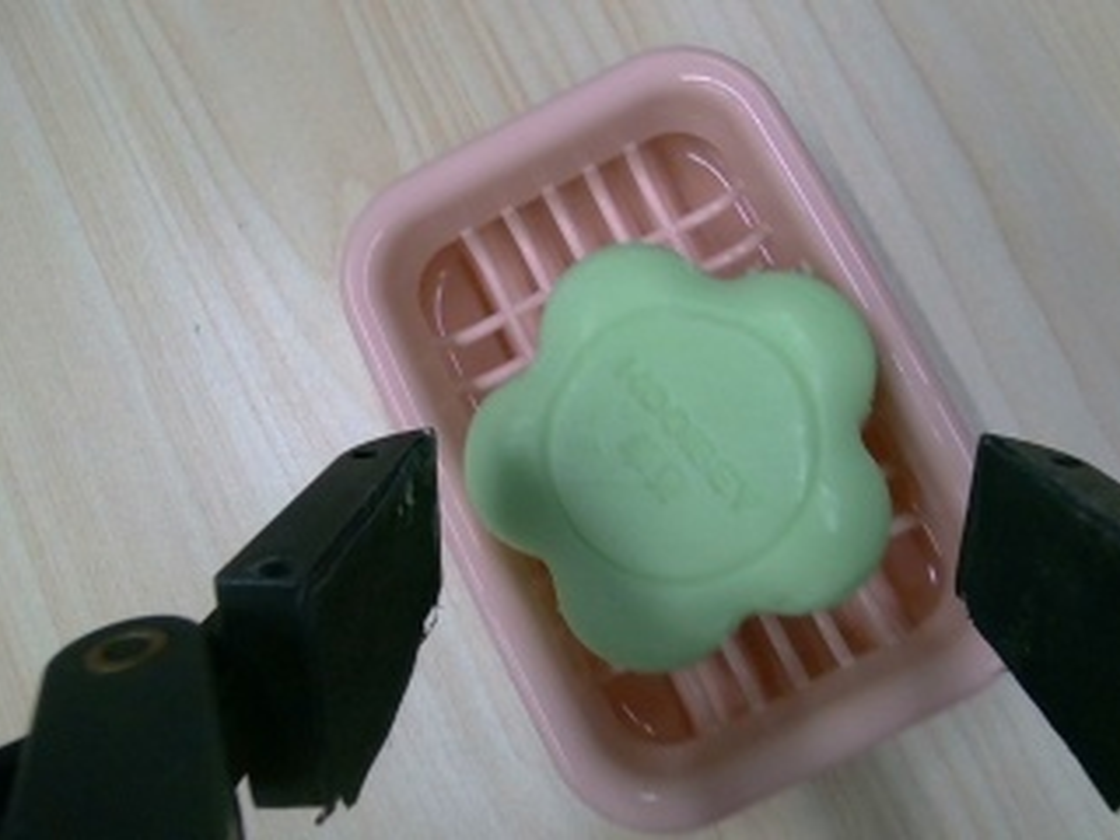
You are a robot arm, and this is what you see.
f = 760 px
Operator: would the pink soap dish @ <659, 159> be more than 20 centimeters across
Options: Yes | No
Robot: No
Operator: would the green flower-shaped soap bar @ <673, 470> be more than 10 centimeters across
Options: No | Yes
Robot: No
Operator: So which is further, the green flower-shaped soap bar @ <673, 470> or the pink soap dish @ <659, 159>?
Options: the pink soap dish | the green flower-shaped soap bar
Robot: the pink soap dish
